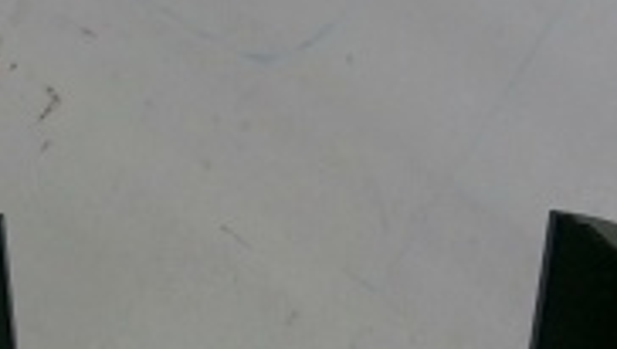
<question>the depth at the surface at [83, 215]? Reply in plain English.</question>
<answer>The camera is 303 mm from the surface at [83, 215].</answer>
<question>please estimate depth for the surface at [354, 316]
Reply in plain English.</question>
<answer>I'd estimate 300 mm.</answer>
<question>Depth reading at the surface at [608, 76]? Reply in plain English.</question>
<answer>Estimated at 309 mm.</answer>
<question>Please report the distance between the lens and the surface at [22, 150]. Reply in plain English.</question>
<answer>I'd estimate 306 mm.</answer>
<question>If you stretched a string from the surface at [22, 150] straight to the surface at [83, 215], how long would it be? Reply in plain English.</question>
<answer>About 39 mm apart.</answer>
<question>Work out how far the surface at [120, 215] is from the camera's viewpoint. Reply in plain English.</question>
<answer>Approximately 303 mm.</answer>
<question>Depth to the surface at [276, 59], please. Reply in plain English.</question>
<answer>309 mm.</answer>
